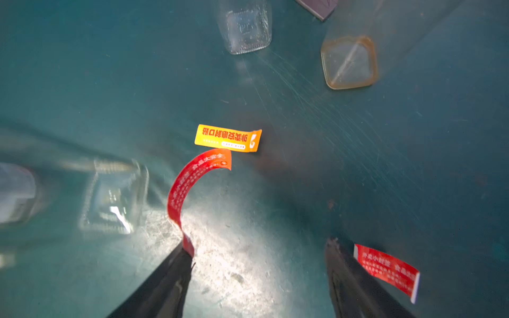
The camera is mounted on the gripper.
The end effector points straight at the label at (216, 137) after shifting 4 centimetres left and 1 centimetre up.
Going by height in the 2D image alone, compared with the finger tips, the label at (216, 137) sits higher.
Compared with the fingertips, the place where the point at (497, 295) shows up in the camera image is lower.
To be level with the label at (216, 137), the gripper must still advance 12 centimetres.
